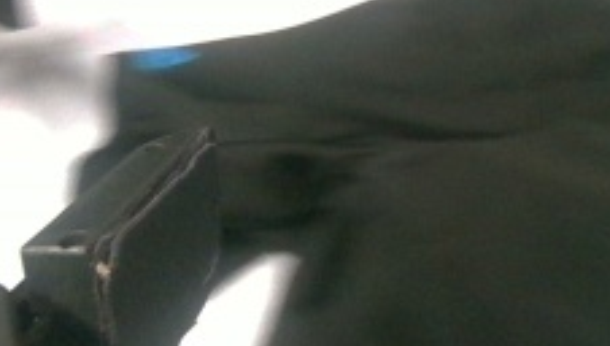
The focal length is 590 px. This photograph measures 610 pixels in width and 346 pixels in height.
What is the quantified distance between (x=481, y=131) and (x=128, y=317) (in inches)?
8.66

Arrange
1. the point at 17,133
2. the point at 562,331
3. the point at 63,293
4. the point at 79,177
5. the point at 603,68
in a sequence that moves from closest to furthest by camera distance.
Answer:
the point at 63,293 < the point at 562,331 < the point at 603,68 < the point at 79,177 < the point at 17,133

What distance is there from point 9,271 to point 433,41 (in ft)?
0.76

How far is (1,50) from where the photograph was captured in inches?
16.70

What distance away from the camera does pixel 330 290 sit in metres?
0.23

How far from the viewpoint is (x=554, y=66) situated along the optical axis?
27.8cm

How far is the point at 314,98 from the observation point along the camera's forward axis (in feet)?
1.01

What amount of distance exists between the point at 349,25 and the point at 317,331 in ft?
0.66

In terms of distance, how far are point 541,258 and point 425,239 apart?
0.148ft

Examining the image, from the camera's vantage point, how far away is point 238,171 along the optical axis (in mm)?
283

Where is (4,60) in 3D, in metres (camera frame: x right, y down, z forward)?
(-0.197, -0.075, 0.413)

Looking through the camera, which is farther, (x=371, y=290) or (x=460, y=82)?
(x=460, y=82)

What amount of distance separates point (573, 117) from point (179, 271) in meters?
0.22

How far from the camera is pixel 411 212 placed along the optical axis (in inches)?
9.57

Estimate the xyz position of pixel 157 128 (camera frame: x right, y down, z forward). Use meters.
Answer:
(-0.076, -0.024, 0.324)

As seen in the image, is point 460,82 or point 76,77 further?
point 76,77

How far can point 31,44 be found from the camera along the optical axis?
1.385 ft

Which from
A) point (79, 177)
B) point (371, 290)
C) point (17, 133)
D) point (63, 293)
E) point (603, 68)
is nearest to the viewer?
point (63, 293)

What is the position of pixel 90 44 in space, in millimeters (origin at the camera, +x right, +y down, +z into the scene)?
(-140, -86, 407)

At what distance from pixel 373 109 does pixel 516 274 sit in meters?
0.12

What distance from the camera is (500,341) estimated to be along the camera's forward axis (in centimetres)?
19.5

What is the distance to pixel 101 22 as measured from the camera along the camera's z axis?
424 millimetres

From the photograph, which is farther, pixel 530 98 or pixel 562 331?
pixel 530 98
